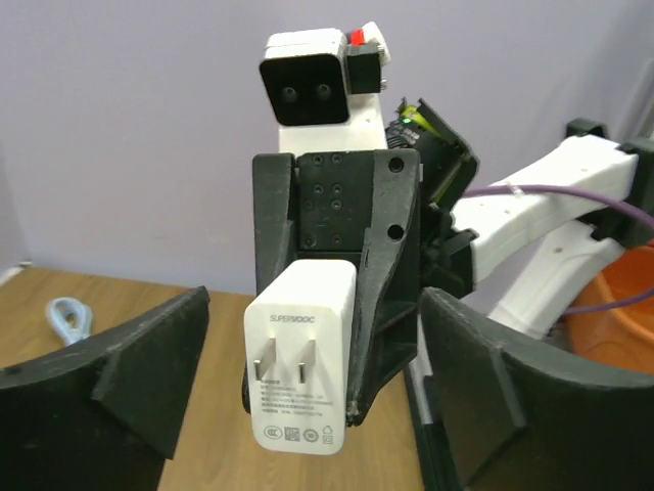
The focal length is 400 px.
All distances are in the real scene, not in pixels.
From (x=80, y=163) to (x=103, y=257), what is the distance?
0.189 meters

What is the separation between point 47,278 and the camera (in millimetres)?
726

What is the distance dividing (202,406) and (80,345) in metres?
0.503

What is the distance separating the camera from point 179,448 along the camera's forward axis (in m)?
0.486

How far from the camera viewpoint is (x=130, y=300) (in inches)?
27.99

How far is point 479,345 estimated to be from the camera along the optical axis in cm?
9.3

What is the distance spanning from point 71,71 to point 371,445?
723 mm

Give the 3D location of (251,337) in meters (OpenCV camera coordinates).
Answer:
(-0.026, 0.028, 0.132)

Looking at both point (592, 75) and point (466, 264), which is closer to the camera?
point (466, 264)

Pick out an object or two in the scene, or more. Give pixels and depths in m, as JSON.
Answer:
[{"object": "plug", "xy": [301, 358], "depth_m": 0.130}]

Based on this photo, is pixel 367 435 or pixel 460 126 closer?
pixel 367 435

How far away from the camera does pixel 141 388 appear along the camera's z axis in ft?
0.321

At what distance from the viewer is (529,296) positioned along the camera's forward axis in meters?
0.455

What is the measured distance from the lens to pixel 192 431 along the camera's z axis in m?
0.509

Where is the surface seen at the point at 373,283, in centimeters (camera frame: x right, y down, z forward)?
(1.8, 1.4, 16.7)

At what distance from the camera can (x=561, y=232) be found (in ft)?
1.434

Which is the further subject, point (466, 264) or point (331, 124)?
point (466, 264)

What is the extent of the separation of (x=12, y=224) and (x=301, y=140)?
29.97 inches
